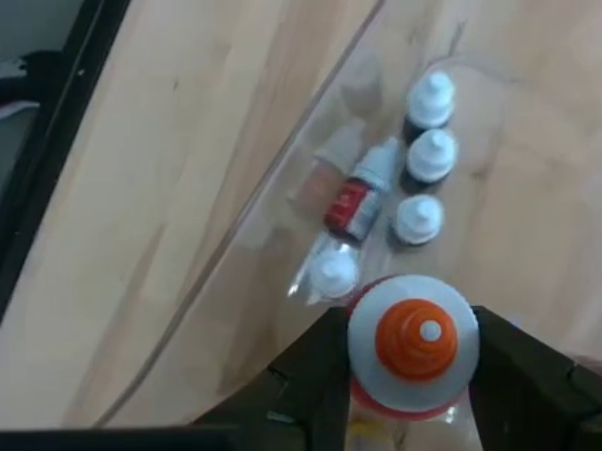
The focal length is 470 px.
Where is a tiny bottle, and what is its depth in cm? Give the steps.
Position in the image: (350, 215)
Edges: (339, 236), (396, 140)
Apparent size = sqrt((396 - 339)**2 + (236 - 140)**2) = 112 px
True size ~ 4.8 cm
Depth = focal length * true size / apparent size = 470 * 4.8 / 112 = 20.1 cm
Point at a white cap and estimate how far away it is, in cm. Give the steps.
Position in the image: (429, 161)
Edges: (432, 130), (432, 181)
Apparent size = 181 - 130 = 51 px
True size ~ 1.9 cm
Depth = focal length * true size / apparent size = 470 * 1.9 / 51 = 17.5 cm
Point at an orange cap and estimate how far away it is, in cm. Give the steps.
Position in the image: (417, 332)
Edges: (416, 299), (416, 380)
Apparent size = 380 - 299 = 81 px
True size ~ 1.5 cm
Depth = focal length * true size / apparent size = 470 * 1.5 / 81 = 8.7 cm
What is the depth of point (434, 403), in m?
0.090
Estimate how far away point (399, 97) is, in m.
0.219
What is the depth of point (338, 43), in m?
0.221
